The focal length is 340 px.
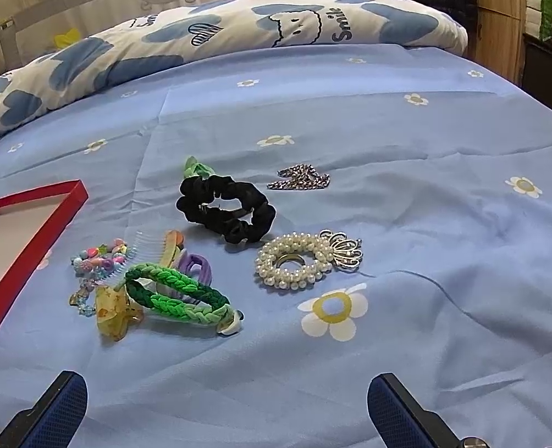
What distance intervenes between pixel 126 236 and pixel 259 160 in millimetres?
186

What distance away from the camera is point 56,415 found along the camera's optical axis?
0.071 meters

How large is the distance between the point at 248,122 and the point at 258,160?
0.423 feet

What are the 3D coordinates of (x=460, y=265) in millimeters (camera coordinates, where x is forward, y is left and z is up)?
(229, -141, -26)

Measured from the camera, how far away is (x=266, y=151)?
434mm

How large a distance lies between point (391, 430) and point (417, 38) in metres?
1.165

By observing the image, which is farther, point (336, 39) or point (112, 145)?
point (336, 39)

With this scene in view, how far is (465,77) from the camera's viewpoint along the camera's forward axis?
0.692 metres

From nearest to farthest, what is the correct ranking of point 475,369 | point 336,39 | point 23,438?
1. point 23,438
2. point 475,369
3. point 336,39

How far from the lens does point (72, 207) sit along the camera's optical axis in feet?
1.228

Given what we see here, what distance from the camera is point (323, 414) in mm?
167

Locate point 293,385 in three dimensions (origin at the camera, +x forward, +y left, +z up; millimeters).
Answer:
(182, -13, -93)

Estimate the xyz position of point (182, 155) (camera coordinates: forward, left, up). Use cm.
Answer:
(45.1, 12.5, 9.7)

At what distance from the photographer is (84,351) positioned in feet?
0.698

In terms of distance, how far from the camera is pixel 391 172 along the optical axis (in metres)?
0.369

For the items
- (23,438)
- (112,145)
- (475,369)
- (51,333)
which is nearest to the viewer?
(23,438)

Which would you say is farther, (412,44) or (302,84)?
(412,44)

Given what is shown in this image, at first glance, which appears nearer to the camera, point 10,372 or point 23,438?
point 23,438

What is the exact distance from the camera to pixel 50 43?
132.0cm

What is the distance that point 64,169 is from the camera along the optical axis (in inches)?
19.27

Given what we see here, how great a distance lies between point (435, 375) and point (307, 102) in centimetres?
49.0

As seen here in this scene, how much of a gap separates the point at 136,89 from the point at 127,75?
0.340ft

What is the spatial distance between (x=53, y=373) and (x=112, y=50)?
94.4 centimetres
